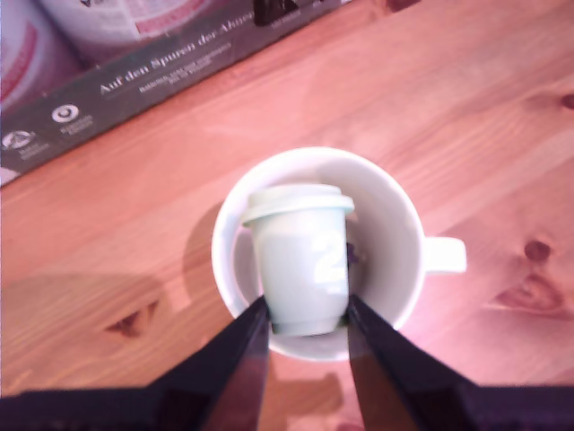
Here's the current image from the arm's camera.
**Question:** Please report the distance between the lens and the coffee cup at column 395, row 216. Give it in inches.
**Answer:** 6.5 in

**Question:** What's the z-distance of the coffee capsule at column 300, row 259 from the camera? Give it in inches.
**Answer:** 4.5 in

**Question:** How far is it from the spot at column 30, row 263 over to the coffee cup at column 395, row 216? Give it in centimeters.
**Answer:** 19.4 cm

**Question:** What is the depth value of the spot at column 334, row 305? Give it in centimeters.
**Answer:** 11.8 cm

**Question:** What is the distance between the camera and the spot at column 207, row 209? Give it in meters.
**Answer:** 0.236 m

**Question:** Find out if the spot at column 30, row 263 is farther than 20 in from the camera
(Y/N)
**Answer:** N

